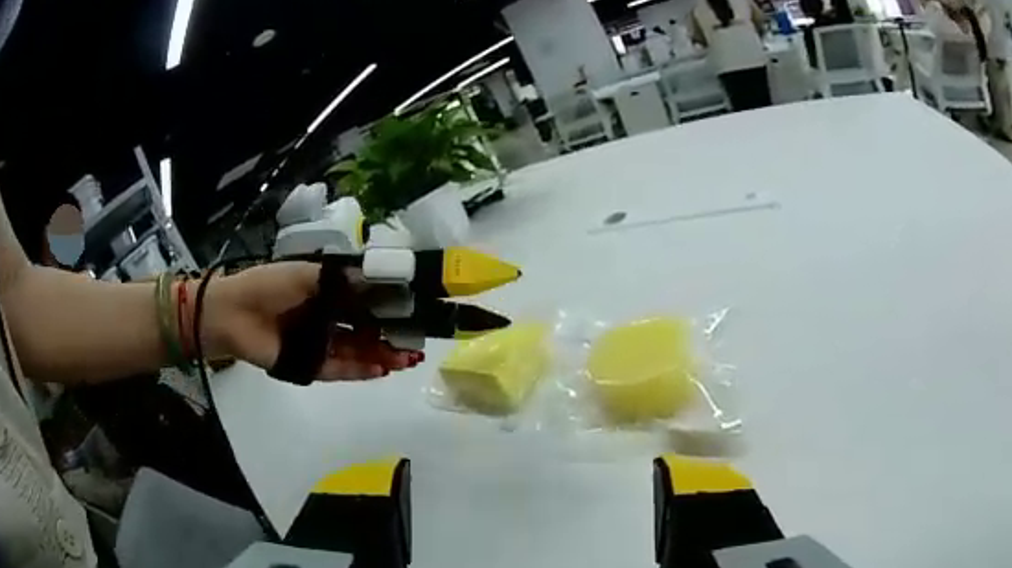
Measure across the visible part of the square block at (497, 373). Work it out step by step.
Real size ~ 10.2 cm
Edge pixels: (449, 391), (548, 356)
Apparent size = sqrt((548 - 449)**2 + (391 - 356)**2) = 105 px
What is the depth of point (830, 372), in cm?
20.5
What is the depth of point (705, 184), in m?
0.550
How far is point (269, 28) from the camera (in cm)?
229.3
